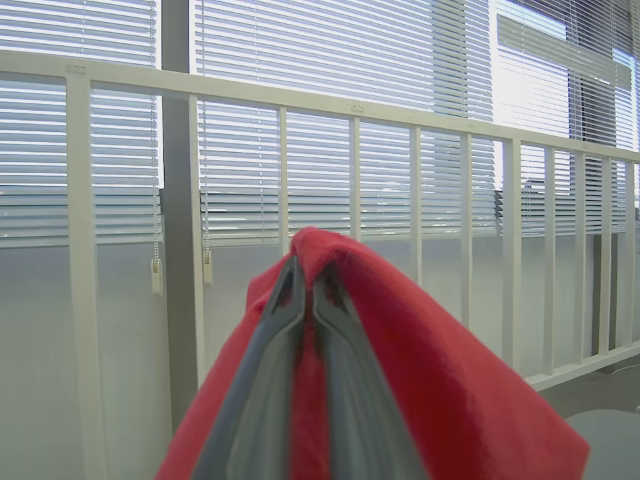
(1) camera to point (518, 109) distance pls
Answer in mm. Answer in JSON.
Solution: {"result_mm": 1201}
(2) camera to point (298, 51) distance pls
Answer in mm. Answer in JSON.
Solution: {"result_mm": 836}
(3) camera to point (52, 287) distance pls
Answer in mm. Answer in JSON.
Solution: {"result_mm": 592}
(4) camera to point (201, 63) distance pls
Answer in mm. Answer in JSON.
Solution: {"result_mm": 726}
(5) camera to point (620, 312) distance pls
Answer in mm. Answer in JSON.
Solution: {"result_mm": 1413}
